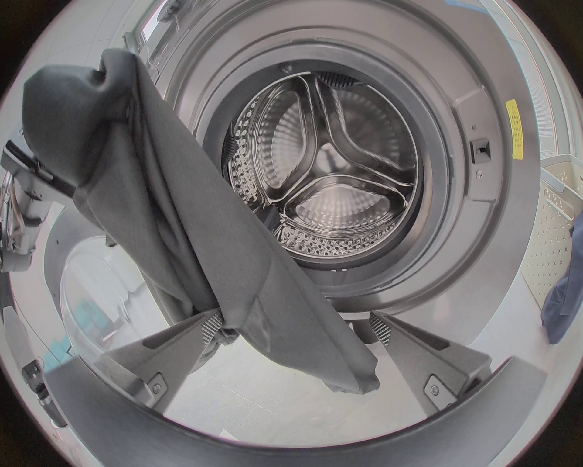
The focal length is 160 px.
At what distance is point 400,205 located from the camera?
384 mm

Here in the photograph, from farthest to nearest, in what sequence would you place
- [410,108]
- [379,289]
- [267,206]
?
[267,206] → [379,289] → [410,108]

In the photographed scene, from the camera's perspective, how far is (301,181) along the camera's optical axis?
0.461 meters

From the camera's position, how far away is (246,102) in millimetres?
168

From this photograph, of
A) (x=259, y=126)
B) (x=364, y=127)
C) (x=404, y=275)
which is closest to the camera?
(x=404, y=275)

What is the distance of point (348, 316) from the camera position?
0.257 meters

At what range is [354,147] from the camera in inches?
13.61

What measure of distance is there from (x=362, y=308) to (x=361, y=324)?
0.142ft

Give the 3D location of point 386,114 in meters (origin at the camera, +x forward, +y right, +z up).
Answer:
(0.285, 0.228, 0.283)

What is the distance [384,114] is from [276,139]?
30.1 cm

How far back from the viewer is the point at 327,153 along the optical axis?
1.243ft

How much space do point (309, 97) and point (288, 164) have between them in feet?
0.647

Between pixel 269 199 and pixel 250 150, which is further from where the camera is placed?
pixel 269 199

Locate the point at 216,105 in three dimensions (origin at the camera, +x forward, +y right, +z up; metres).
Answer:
(0.131, -0.081, 0.138)

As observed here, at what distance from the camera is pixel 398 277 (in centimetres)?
17.4

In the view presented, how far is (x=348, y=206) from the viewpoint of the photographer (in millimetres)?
454

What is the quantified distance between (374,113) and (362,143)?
0.266ft

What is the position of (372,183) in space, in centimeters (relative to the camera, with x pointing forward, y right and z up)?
(39.0, 22.1, 13.6)

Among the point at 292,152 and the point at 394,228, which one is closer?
the point at 394,228

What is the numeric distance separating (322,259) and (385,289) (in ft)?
0.432

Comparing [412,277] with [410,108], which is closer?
[410,108]

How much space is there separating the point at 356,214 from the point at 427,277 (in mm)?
310

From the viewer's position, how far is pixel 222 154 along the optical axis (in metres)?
0.224
